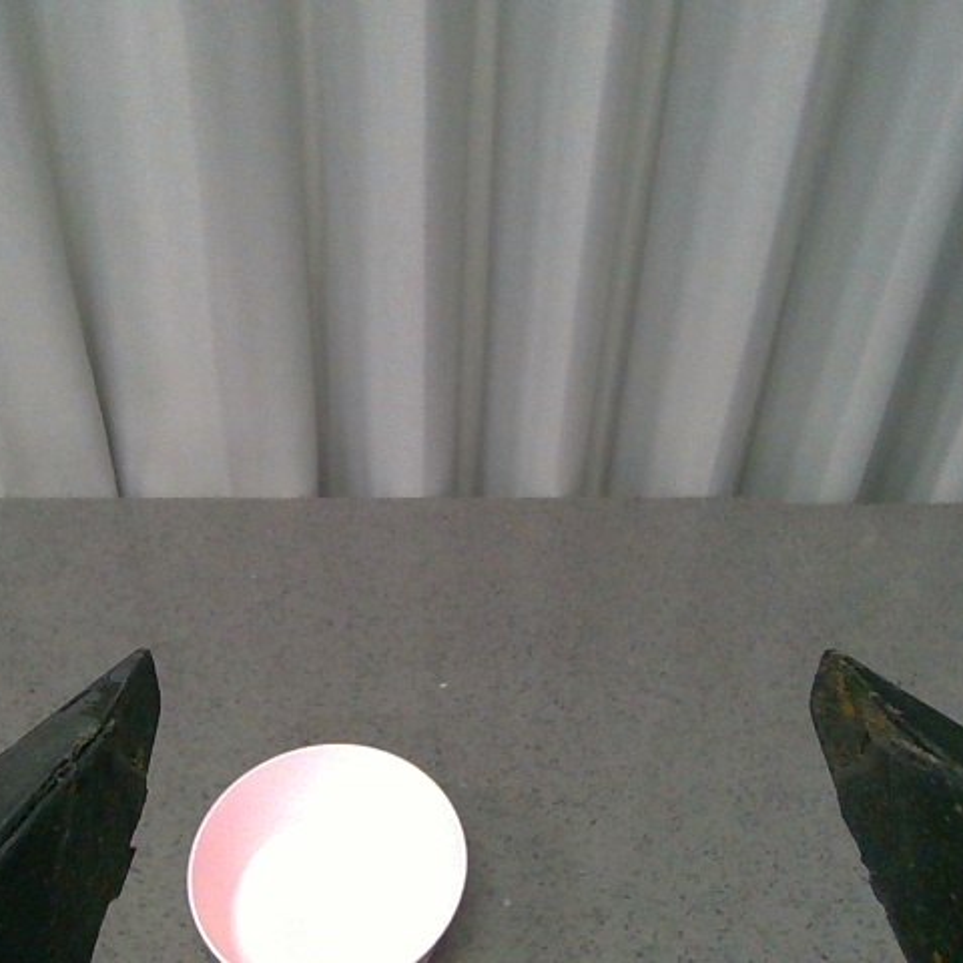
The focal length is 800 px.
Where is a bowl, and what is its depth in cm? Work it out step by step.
Location: (326, 853)
Edge pixels: (191, 853), (468, 853)
Size in the image = 468 − 191 = 277 px
Real size ≈ 12.7 cm
Depth = focal length × real size ÷ size in the image = 800 × 12.7 ÷ 277 = 36.7 cm
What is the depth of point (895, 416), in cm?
70.5
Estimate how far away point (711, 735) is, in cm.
46.8
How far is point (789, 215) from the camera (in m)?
0.597
